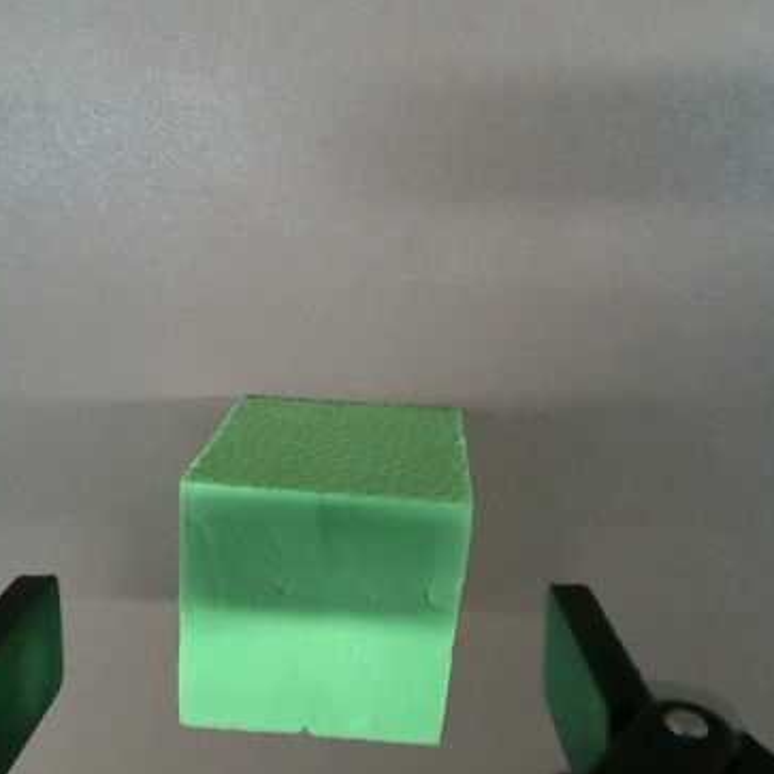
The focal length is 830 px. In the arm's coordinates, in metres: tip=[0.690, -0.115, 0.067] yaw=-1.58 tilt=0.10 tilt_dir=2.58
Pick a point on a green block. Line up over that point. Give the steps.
Green block: pixel (329, 512)
Going straight down, the gripper lands at: (311, 595)
Error right in the image ~ 0.004 m
Error up in the image ~ 0.019 m
Image right, in the arm's axes = (cos(yaw), sin(yaw)) = (cos(-1.58), sin(-1.58)) = (-0.009, -1.000)
Image up, in the arm's axes = (-sin(yaw), cos(yaw)) = (1.000, -0.009)
Move = error right * image right + error up * image up = 0.004 * (-0.009, -1.000) + 0.019 * (1.000, -0.009) = (0.019, -0.004) m
Goal = tip + move = (0.690, -0.115) + (0.019, -0.004) = (0.709, -0.119) m
Length of the move = sqrt(0.019**2 + (-0.004)**2) = 0.019 m
Lined up before the move (within 0.02 m)? 0.019 < 0.02, so yes
